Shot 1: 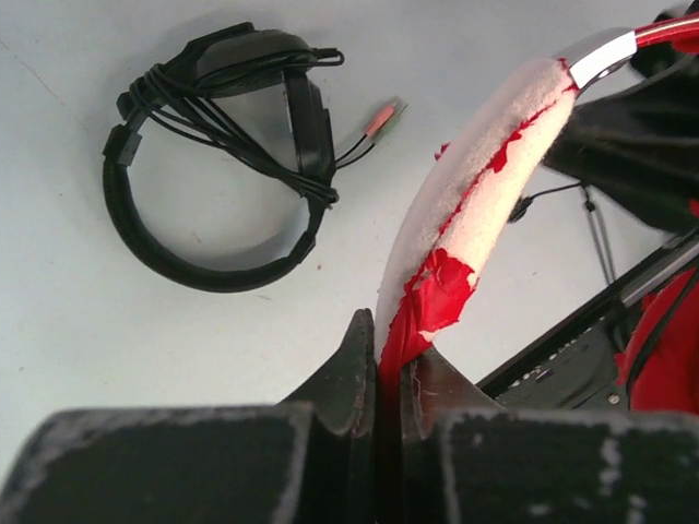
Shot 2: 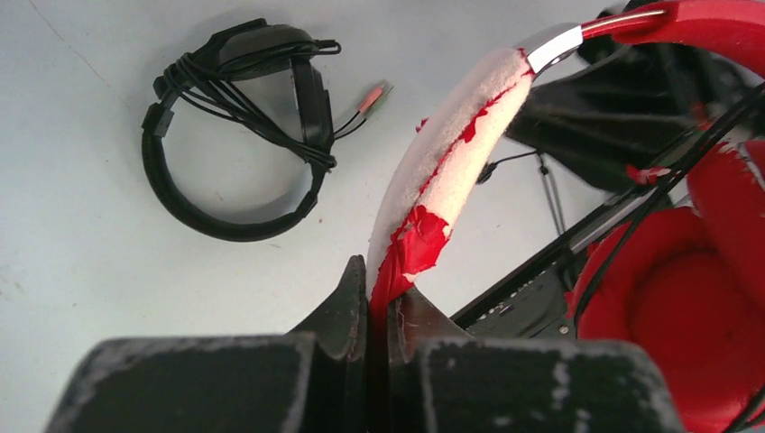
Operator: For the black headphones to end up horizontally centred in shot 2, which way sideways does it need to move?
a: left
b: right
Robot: b
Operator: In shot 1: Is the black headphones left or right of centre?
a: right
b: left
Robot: b
